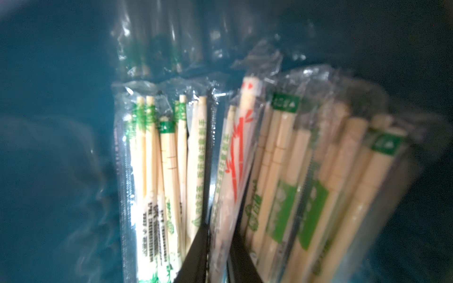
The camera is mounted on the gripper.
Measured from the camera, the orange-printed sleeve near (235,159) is 71 millimeters away.
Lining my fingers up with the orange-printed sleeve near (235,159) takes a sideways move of 6 millimeters right.
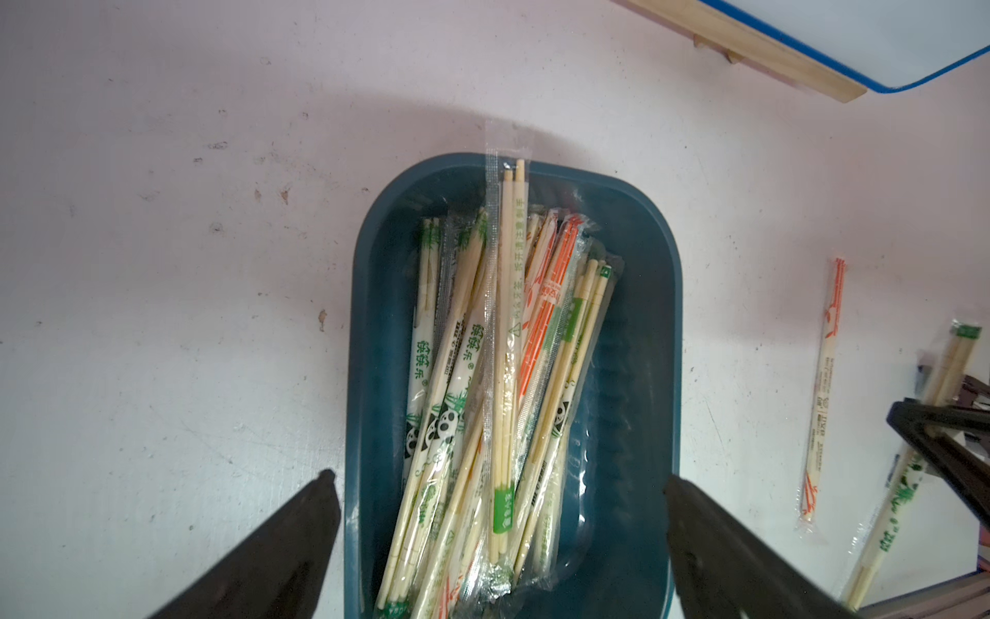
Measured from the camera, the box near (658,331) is 198 millimeters away.
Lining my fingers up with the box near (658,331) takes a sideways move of 93 millimeters right.
